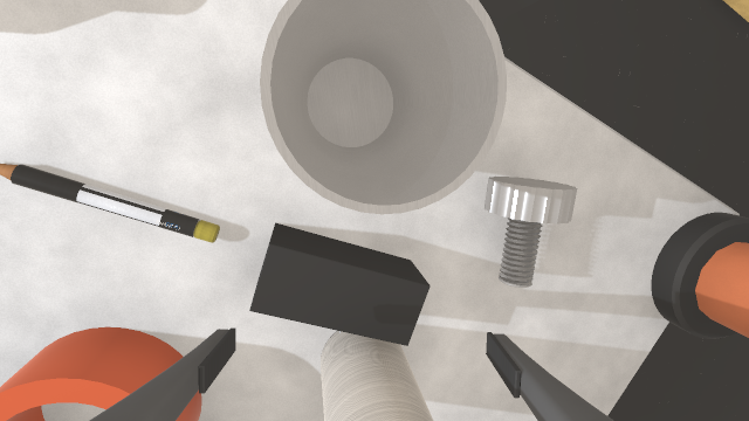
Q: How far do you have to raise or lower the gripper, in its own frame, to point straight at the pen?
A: up: 5.3 cm
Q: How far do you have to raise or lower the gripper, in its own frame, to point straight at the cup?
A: up: 11.0 cm
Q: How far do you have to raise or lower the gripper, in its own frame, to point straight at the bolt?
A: up: 4.9 cm
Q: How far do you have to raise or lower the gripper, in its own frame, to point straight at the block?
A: up: 1.1 cm
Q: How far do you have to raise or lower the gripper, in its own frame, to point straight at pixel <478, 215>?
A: up: 4.1 cm
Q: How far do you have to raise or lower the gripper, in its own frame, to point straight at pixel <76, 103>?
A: up: 10.3 cm
